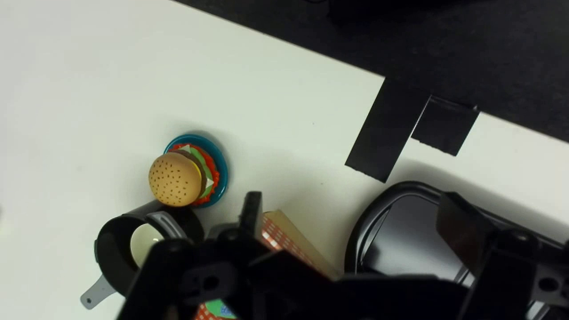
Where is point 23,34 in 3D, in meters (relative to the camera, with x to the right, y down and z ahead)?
(-0.387, -0.187, 0.480)

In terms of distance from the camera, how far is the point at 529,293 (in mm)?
82

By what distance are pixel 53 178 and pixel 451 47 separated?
44.14 inches

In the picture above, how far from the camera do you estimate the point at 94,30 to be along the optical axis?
0.444 metres

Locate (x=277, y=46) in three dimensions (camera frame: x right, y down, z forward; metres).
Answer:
(-0.011, -0.134, 0.380)

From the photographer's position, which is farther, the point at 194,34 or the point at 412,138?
the point at 194,34

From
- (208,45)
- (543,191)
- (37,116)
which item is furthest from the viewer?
(37,116)

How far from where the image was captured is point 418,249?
0.375m

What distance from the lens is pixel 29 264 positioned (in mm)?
573

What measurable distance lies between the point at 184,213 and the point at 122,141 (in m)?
0.146

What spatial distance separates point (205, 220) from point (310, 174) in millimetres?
164

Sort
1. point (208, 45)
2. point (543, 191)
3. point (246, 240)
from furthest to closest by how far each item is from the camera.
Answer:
point (208, 45) → point (543, 191) → point (246, 240)

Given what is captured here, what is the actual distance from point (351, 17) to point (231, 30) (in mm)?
870

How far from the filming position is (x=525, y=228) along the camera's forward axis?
33.7 centimetres

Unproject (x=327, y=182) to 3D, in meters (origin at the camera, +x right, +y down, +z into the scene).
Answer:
(0.049, 0.025, 0.392)

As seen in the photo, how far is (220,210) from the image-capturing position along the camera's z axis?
1.444 ft

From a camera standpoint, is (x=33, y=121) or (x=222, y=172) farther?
(x=33, y=121)

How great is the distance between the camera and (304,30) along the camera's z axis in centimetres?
119.6

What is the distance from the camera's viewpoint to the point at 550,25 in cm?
96.3

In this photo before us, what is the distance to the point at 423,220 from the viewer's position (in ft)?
1.200

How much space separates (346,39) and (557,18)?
614 mm

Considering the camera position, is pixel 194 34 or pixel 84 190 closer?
pixel 194 34

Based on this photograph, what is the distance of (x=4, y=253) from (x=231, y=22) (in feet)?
1.916
